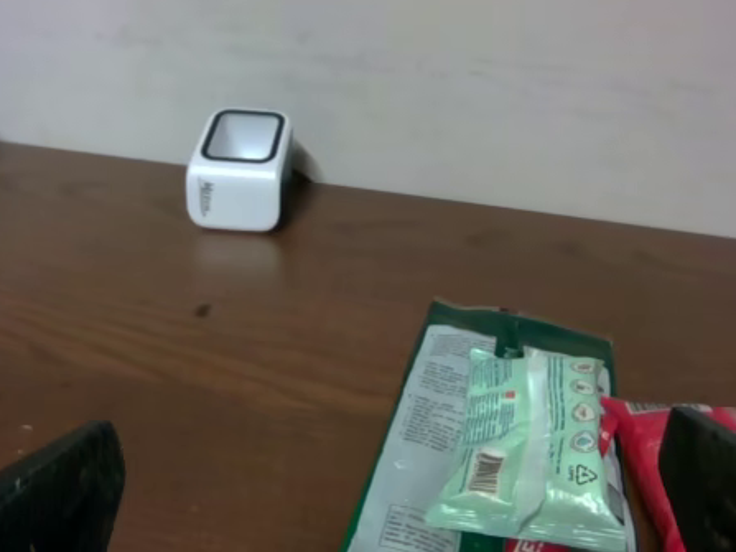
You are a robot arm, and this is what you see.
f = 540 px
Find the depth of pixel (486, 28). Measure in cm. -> roughly 51.7 centimeters
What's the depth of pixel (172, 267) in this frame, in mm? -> roughly 462 millimeters
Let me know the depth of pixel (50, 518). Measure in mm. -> roughly 77 millimeters
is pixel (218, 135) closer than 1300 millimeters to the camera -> yes
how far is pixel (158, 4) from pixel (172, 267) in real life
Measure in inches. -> roughly 12.1 inches
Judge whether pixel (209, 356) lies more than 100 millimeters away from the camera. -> yes
